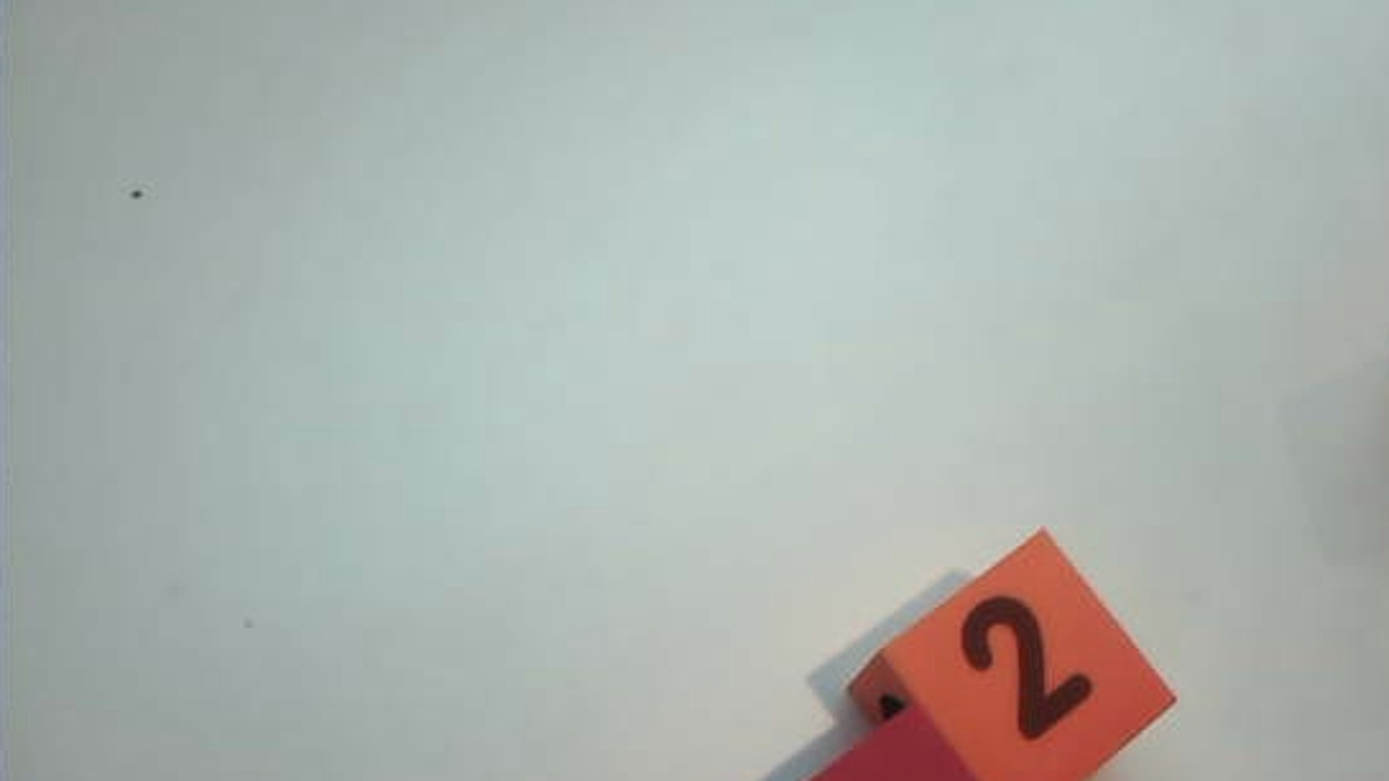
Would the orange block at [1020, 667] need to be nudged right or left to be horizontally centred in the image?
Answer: left
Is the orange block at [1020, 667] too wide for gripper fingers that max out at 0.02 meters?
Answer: Yes
